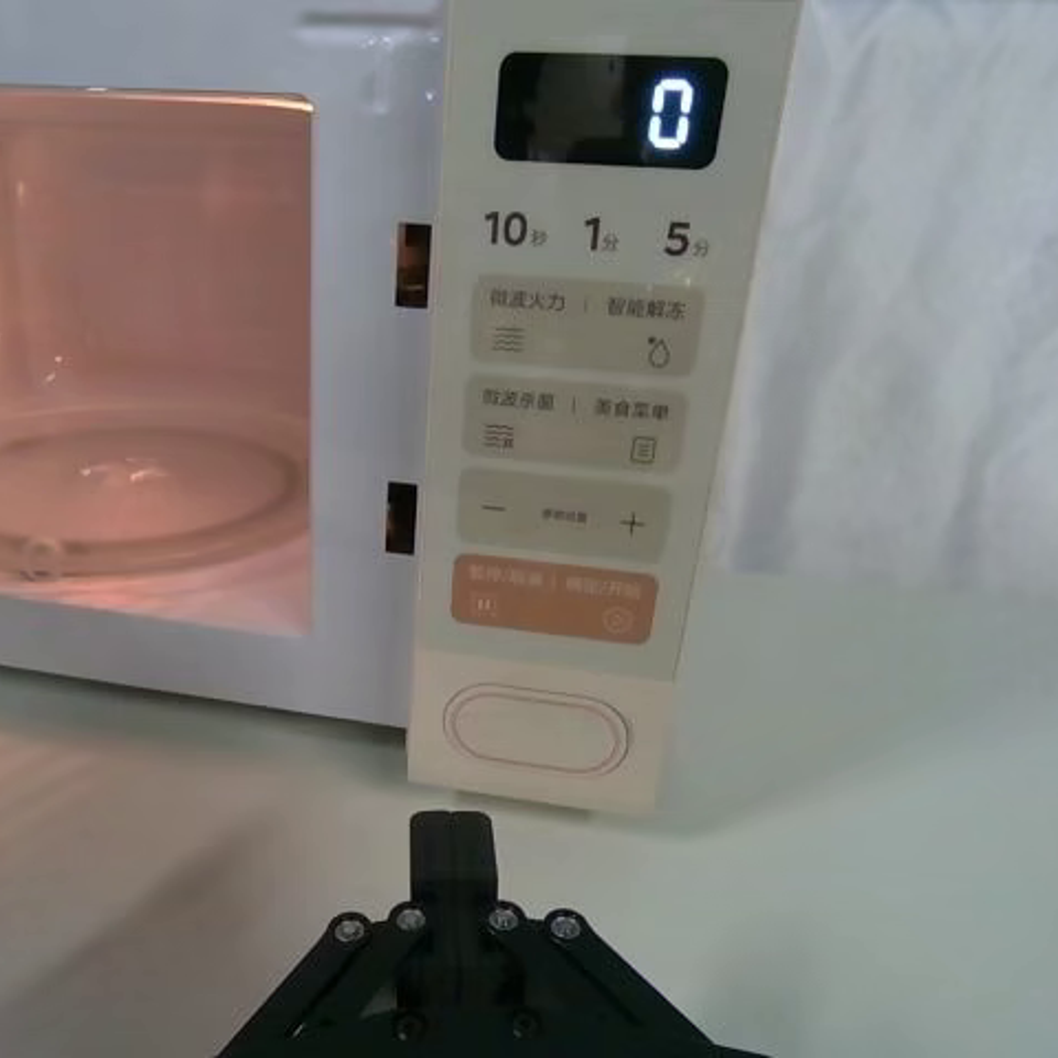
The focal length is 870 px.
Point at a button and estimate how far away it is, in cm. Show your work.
Position in the image: (538, 735)
Endpoints: (443, 716), (627, 742)
Size in pixels = √((627 − 443)² + (742 − 716)²) = 186 px
Physical size ≈ 5.7 cm
Distance = focal length × physical size / size in pixels = 870 × 5.7 / 186 = 26.7 cm
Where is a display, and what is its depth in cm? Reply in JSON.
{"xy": [611, 113], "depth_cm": 20.3}
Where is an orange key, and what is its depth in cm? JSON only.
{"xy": [556, 602], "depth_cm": 25.2}
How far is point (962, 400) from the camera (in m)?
0.515
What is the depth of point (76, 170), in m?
0.486
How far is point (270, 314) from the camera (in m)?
0.511
